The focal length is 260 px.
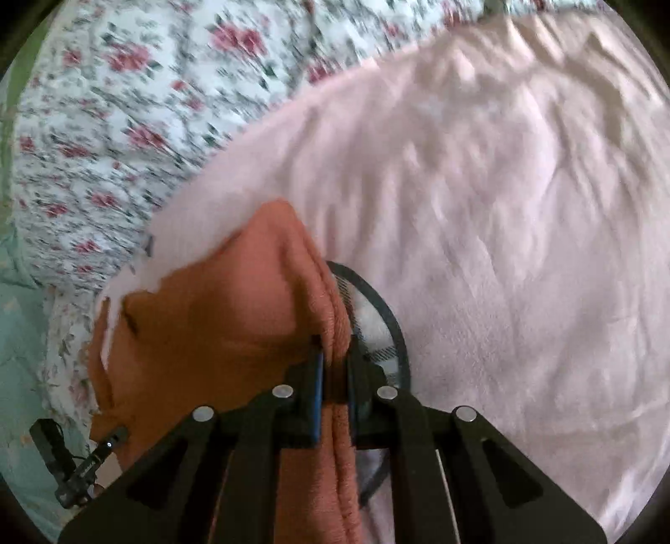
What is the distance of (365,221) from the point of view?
12.5 cm

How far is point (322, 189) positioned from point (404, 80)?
116 millimetres

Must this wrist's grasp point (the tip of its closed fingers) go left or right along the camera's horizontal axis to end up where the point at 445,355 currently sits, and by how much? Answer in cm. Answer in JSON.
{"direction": "right", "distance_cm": 4.4}

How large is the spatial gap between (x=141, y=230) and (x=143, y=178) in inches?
4.10

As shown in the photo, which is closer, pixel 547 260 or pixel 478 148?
pixel 547 260

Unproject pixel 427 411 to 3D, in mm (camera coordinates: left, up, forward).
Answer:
(-30, -43, 69)

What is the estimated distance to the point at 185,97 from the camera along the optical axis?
17.7 cm

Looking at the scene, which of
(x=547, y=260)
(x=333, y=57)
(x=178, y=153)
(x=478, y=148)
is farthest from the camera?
(x=178, y=153)

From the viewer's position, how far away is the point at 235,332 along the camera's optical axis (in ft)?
0.472

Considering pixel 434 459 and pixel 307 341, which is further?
pixel 307 341

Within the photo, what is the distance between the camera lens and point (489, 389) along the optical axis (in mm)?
78

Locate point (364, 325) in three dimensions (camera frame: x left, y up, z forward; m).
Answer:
(-0.015, -0.023, 0.117)

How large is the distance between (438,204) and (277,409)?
103 millimetres

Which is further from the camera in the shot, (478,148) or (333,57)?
(333,57)

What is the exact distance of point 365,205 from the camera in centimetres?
12.7

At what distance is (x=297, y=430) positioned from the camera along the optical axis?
6.4cm

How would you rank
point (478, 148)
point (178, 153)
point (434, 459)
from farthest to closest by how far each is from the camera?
point (178, 153), point (478, 148), point (434, 459)

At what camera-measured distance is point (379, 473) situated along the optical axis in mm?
94

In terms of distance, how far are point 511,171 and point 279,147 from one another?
186 millimetres

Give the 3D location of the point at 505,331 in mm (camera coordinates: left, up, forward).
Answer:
(-66, -21, 81)

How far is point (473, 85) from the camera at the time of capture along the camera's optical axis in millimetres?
112

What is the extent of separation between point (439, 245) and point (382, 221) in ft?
0.100

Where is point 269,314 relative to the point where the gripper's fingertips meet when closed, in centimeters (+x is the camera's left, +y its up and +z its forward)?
(3.4, 1.6, 0.1)

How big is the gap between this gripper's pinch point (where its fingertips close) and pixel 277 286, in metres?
0.043

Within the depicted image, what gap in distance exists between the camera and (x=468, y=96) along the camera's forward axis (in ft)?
0.370

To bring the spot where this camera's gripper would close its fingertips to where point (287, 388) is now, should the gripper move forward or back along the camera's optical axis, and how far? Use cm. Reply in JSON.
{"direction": "back", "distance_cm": 5.2}

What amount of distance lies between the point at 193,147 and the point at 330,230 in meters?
0.214
